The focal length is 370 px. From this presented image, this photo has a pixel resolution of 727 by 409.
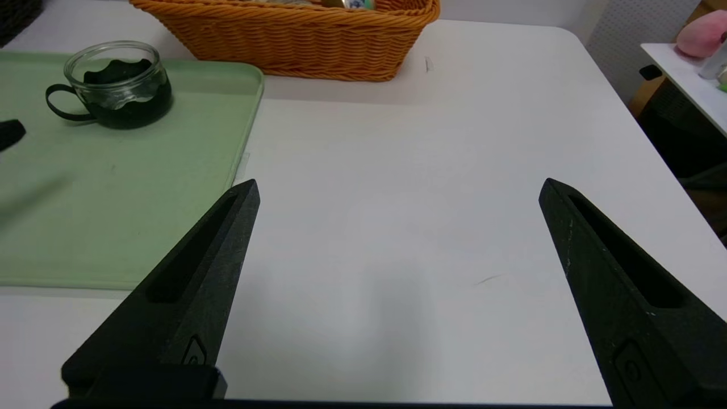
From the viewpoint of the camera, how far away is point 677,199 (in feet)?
1.08

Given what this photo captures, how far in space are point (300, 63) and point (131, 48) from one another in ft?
0.52

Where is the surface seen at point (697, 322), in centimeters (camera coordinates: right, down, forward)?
(6.4, 2.2, 7.1)

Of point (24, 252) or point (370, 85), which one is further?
point (370, 85)

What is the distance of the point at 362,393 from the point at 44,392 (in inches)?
6.94

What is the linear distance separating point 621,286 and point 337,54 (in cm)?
35.7

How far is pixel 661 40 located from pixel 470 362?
167.5 centimetres

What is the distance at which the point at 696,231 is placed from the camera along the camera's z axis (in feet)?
1.00

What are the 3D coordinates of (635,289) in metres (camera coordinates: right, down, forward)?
(0.058, 0.017, 0.079)

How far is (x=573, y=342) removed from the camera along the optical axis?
0.787ft

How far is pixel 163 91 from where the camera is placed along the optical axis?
34.9 cm

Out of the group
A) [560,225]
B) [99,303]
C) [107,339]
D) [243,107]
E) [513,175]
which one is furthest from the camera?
[243,107]

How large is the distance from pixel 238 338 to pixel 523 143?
1.018 feet

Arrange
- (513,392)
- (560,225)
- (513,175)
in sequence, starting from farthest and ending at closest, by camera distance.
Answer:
(513,175), (513,392), (560,225)

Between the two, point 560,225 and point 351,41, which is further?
point 351,41

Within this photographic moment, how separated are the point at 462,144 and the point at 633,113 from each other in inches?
64.12

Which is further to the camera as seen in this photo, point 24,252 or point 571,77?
point 571,77

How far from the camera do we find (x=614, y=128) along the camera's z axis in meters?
0.39

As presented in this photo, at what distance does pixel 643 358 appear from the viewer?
74 mm

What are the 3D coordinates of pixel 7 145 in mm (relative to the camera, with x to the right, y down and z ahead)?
(-250, -45, 255)

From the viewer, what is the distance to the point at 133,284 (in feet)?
0.80

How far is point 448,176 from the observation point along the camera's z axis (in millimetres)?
331

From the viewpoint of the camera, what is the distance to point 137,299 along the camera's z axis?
2.98 inches
